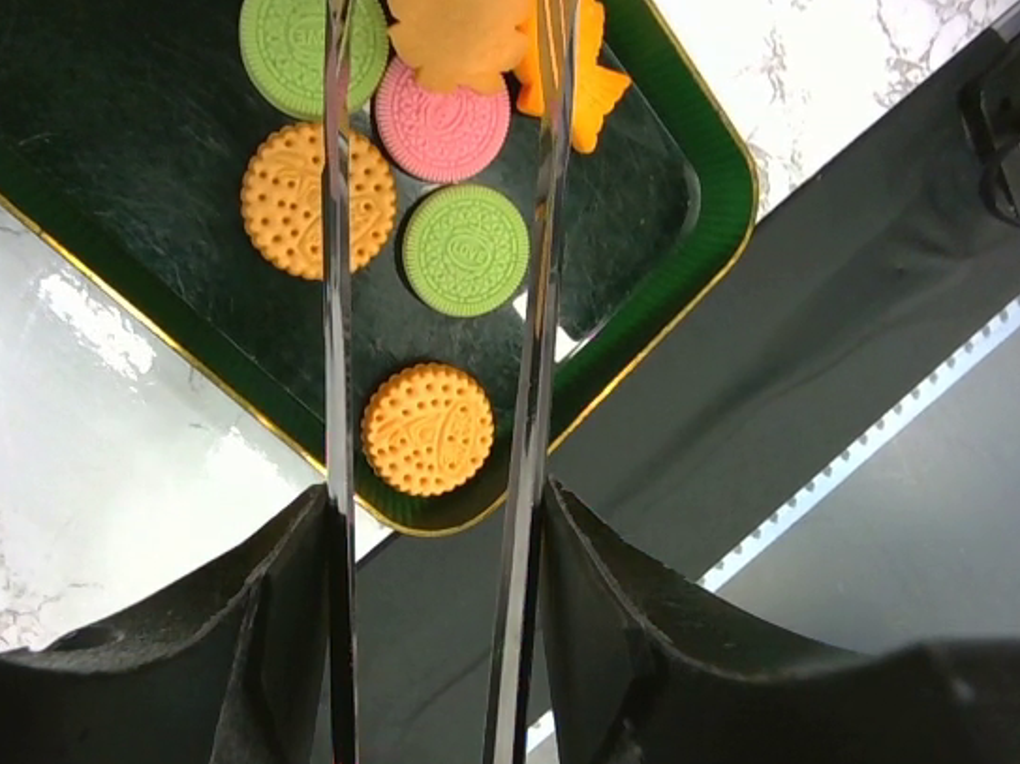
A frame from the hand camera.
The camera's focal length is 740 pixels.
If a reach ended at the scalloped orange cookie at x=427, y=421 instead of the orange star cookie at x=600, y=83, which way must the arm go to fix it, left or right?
right
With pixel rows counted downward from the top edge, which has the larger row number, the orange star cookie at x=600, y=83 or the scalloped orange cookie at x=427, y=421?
the scalloped orange cookie
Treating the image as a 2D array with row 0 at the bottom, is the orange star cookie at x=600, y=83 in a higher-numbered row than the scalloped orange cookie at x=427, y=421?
yes
